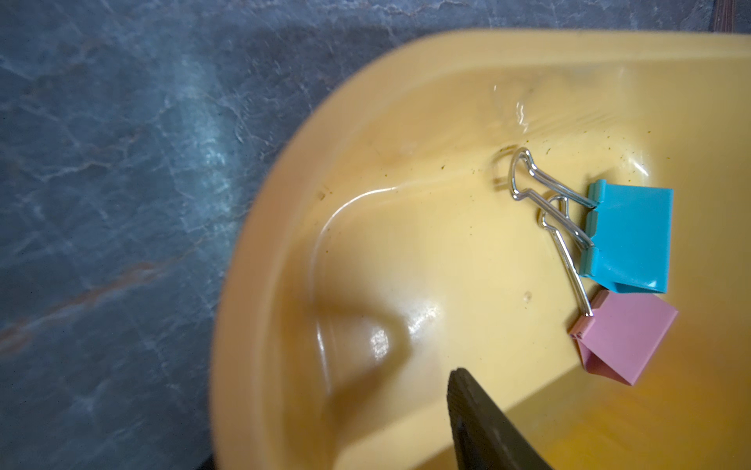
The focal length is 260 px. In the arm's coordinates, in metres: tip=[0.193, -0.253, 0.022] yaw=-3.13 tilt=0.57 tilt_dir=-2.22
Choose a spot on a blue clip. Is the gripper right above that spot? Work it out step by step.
Blue clip: at (627, 261)
Spot straight below the gripper: (364, 368)
Offset right in the picture: about 0.139 m
Offset up in the picture: about 0.034 m
Picture right, in the arm's axes = (cos(yaw), sin(yaw)) = (cos(-3.13), sin(-3.13)) = (-1.000, -0.012)
Picture up, in the arm's axes = (-sin(yaw), cos(yaw)) = (0.012, -1.000)
Move = offset right * picture right + offset up * picture up = 0.139 * (-1.000, -0.012) + 0.034 * (0.012, -1.000) = (-0.139, -0.036) m
Goal = tip + move = (0.193, -0.253) + (-0.139, -0.036) = (0.054, -0.289) m
Distance to move = sqrt((-0.139)^2 + (-0.036)^2) = 0.144 m
Lined up (within 0.02 m)? 0.144 >= 0.02, so no
